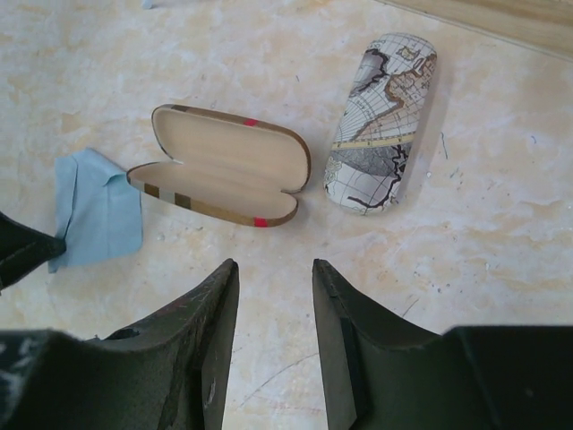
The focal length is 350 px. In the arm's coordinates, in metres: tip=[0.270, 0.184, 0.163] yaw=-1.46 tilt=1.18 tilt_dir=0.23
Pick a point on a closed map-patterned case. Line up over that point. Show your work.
Closed map-patterned case: pixel (380, 125)
Going straight down, the gripper lands at: (328, 293)
Gap right in the picture ≈ 0.051 m
Gap up in the picture ≈ 0.122 m
Picture right, in the arm's axes = (cos(yaw), sin(yaw)) = (cos(-1.46), sin(-1.46)) = (0.111, -0.994)
Picture up, in the arm's axes = (-sin(yaw), cos(yaw)) = (0.994, 0.111)
Move = gap right · picture right + gap up · picture up = 0.051 · (0.111, -0.994) + 0.122 · (0.994, 0.111) = (0.127, -0.037) m
Target = tip + move = (0.270, 0.184) + (0.127, -0.037) = (0.397, 0.147) m
Distance to move = √(0.127² + (-0.037)²) = 0.132 m
Lined up already (within 0.02 m)? 0.132 ≥ 0.02, so no
